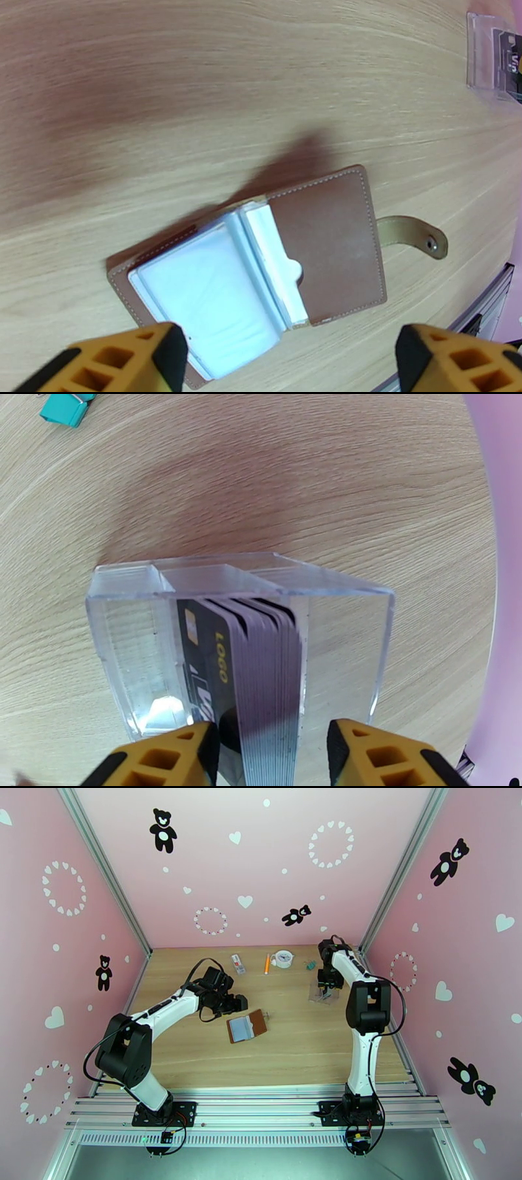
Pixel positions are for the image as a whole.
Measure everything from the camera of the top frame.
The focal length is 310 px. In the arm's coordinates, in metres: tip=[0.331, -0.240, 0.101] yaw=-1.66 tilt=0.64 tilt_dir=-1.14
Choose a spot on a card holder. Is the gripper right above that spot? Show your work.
Card holder: at (283, 269)
Where the gripper would land: (206, 258)
Offset right in the picture ≈ 0.047 m
Offset up in the picture ≈ -0.016 m
Picture right, in the arm's axes = (cos(yaw), sin(yaw)) = (cos(-1.66), sin(-1.66)) = (-0.089, -0.996)
Picture up, in the arm's axes = (-sin(yaw), cos(yaw)) = (0.996, -0.089)
Move = offset right · picture right + offset up · picture up = 0.047 · (-0.089, -0.996) + (-0.016) · (0.996, -0.089) = (-0.020, -0.045) m
New position = tip + move = (0.331, -0.240) + (-0.020, -0.045) = (0.311, -0.285) m
Distance to move = √((-0.020)² + (-0.045)²) = 0.049 m
Lined up (within 0.02 m)? 0.049 ≥ 0.02, so no
